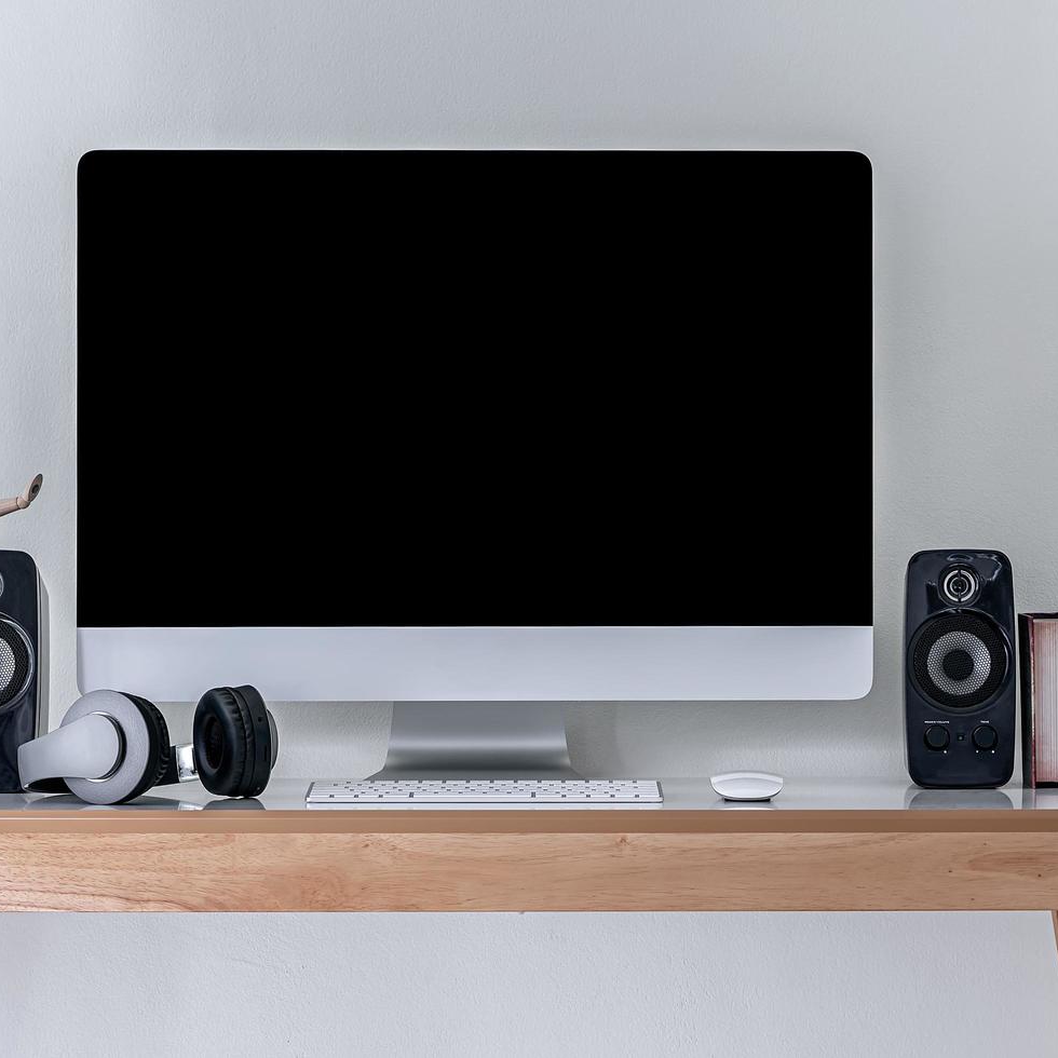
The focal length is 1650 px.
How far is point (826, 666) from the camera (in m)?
1.377
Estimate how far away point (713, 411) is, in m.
1.389
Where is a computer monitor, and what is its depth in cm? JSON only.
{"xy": [479, 424], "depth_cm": 139.1}
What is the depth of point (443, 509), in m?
1.389
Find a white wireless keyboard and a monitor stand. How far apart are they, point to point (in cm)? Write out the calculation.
White wireless keyboard: pixel (486, 791), depth ≈ 127.3 cm
Monitor stand: pixel (477, 741), depth ≈ 139.4 cm
Difference across the image ≈ 2.5 cm
Depth difference = 139.4 - 127.3 = 12.1 cm
Total distance = √(difference across the image² + depth difference²) = √(2.5² + 12.1²) = 12.4 cm
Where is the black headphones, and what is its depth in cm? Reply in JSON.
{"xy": [146, 751], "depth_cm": 127.0}
